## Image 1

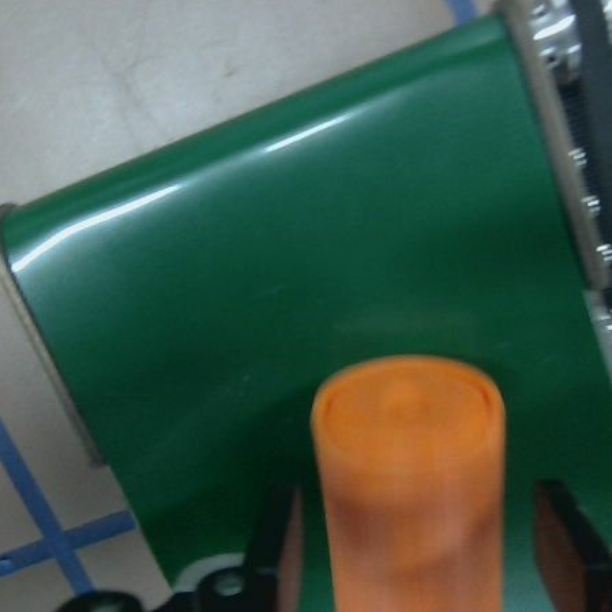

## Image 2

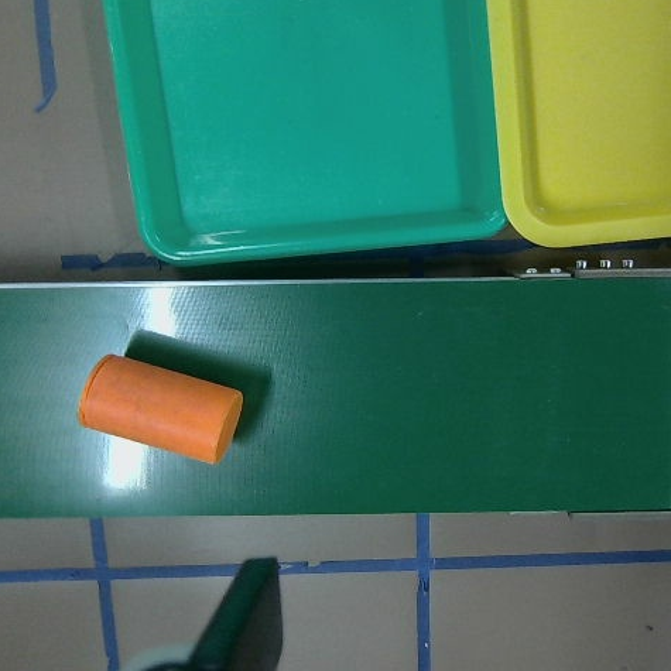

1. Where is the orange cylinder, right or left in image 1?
right
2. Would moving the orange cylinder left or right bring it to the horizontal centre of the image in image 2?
right
